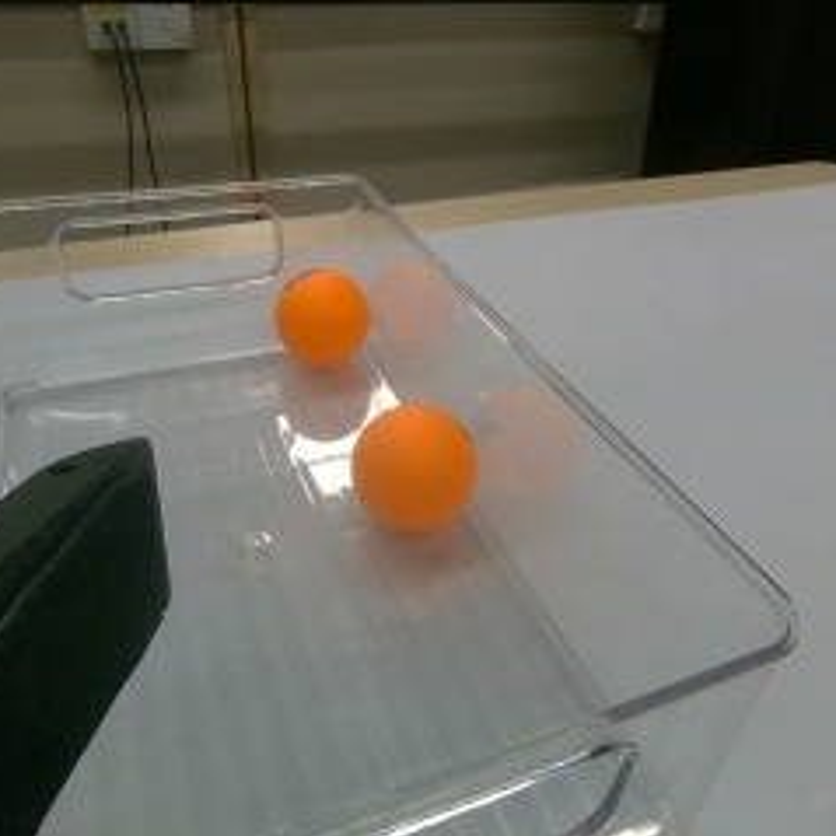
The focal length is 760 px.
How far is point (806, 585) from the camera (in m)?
0.248
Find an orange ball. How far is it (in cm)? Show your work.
Location: (414, 463)
Endpoints: (355, 468), (477, 468)
Size in pixels = 477 - 355 = 122 px
Physical size: about 3.8 cm
Distance = focal length * physical size / size in pixels = 760 * 3.8 / 122 = 23.7 cm
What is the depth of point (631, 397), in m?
0.334
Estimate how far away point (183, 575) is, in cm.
23.6
